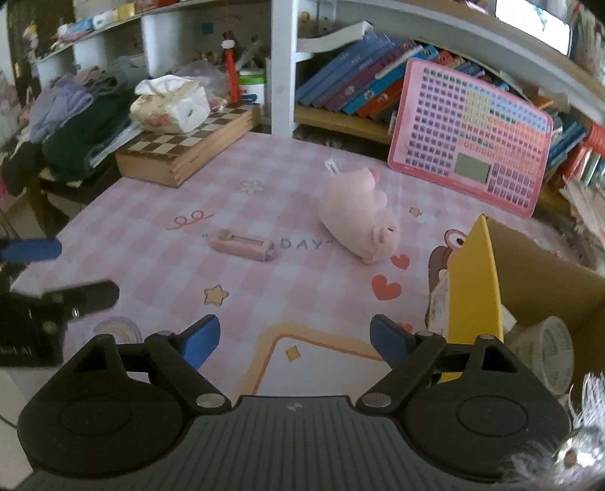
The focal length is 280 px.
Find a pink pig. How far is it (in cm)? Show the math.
Location: (359, 223)
Opposite edges: (340, 173), (375, 261)
Size in pixels = √((375 - 340)² + (261 - 173)²) = 95 px
Physical size ≈ 10.6 cm
Distance from the camera = focal length × physical size / size in pixels = 280 × 10.6 / 95 = 31.2 cm
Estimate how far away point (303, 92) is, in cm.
54.1
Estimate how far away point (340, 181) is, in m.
0.305
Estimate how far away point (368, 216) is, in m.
0.290
